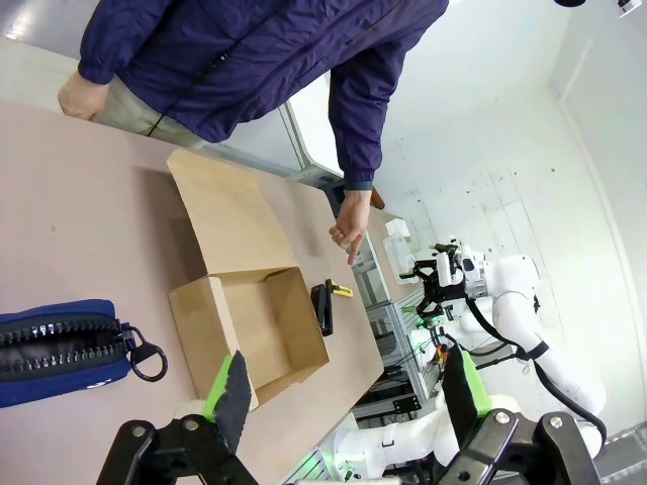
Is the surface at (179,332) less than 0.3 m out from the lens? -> no
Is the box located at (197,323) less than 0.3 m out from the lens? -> no
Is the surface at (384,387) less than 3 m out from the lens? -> yes
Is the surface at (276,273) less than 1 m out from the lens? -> yes
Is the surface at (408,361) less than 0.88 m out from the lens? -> no
